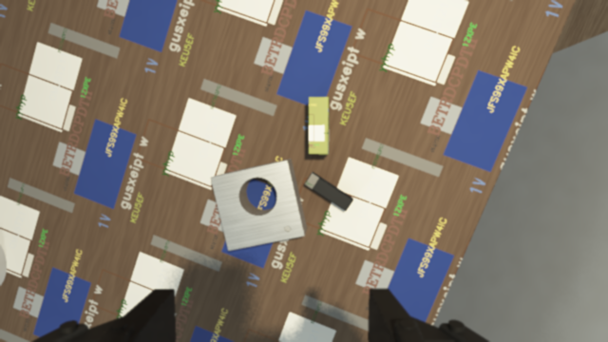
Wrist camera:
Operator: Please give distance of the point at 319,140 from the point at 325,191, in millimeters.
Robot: approx. 57 millimetres
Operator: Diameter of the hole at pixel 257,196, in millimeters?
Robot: approx. 39 millimetres
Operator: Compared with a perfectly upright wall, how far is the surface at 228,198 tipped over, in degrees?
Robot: approx. 90 deg
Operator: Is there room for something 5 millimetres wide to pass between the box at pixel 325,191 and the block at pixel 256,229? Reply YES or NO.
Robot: YES
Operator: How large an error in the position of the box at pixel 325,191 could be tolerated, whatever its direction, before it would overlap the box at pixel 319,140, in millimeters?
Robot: approx. 20 millimetres
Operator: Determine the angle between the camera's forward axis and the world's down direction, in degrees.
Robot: approx. 7 deg
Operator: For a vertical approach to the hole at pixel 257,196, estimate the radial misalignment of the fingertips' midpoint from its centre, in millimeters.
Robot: approx. 55 millimetres
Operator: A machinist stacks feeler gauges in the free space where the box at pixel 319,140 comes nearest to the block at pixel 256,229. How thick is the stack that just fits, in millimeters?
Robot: approx. 22 millimetres
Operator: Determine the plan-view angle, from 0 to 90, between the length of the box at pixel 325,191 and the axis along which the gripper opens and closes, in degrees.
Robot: approx. 32 deg
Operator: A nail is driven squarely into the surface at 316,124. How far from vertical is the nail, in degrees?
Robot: approx. 0 deg
